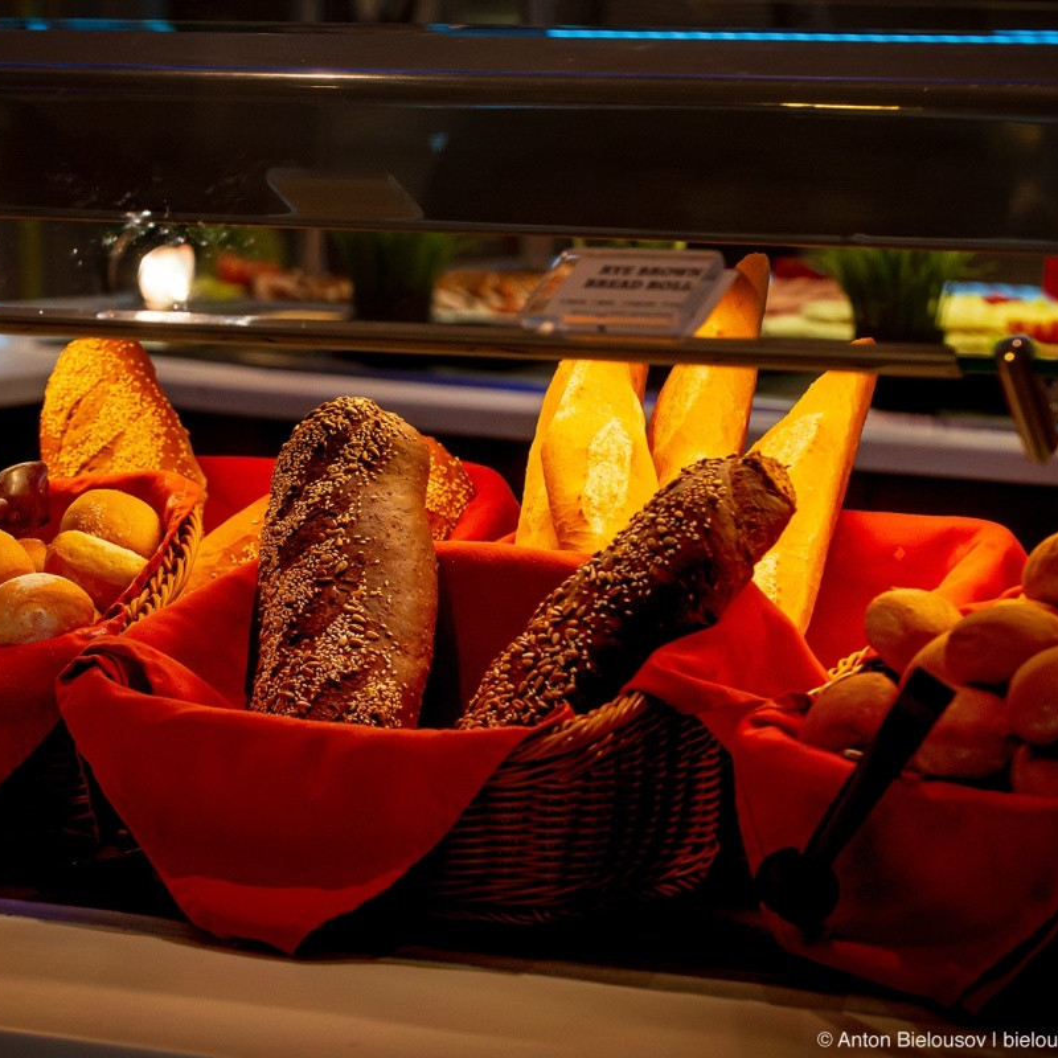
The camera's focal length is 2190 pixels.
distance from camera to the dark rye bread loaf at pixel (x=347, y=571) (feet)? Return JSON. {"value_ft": 4.5}
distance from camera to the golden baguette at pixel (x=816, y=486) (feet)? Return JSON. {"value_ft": 5.0}
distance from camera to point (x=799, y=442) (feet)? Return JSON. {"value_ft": 5.0}
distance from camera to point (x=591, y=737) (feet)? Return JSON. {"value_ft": 4.0}
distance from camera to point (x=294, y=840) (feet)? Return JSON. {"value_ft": 4.1}
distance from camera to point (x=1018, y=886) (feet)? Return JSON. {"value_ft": 3.8}
